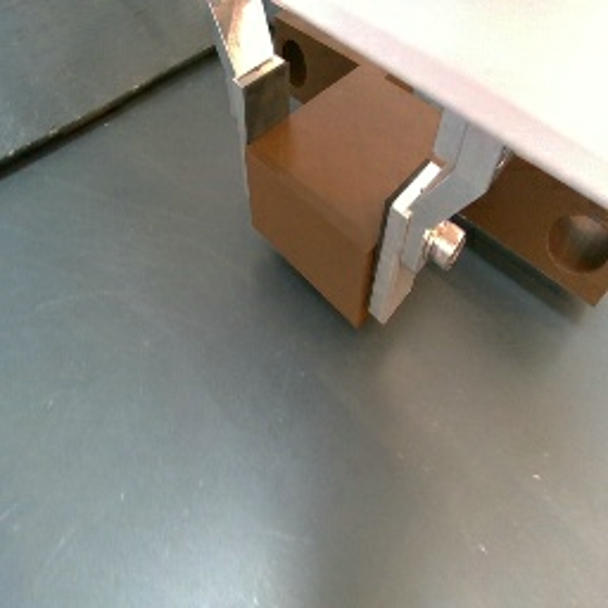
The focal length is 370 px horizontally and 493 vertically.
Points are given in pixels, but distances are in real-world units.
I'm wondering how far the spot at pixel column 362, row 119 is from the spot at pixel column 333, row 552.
130 mm.

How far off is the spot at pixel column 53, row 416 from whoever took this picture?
133 mm.

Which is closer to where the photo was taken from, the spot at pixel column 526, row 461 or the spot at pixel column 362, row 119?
The spot at pixel column 526, row 461.

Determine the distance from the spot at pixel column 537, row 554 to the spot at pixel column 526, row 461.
22 mm.

